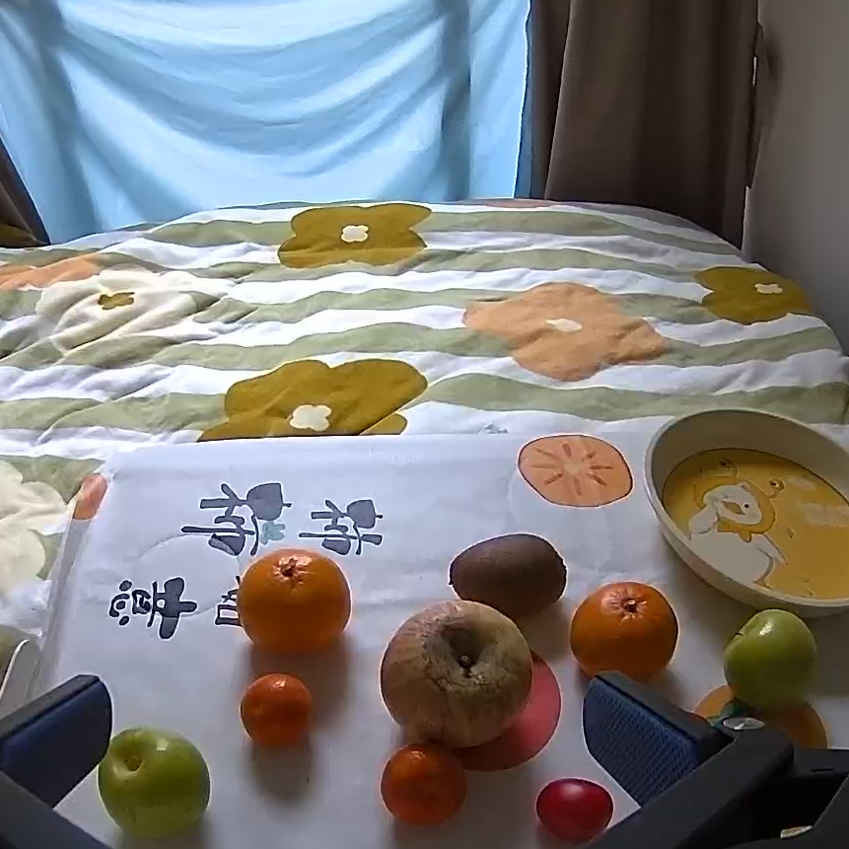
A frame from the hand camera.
With fingers that open to 10 centimetres, is the kiwi narrow enough for the gripper to close around it? (yes/no) -> yes
The red tomato located at (575, 807) remains still. In the picture, must the kiwi travel down or up to get to it? -> down
For horizontal centring in the photo, must the red tomato located at (575, 807) travel left or right? -> left
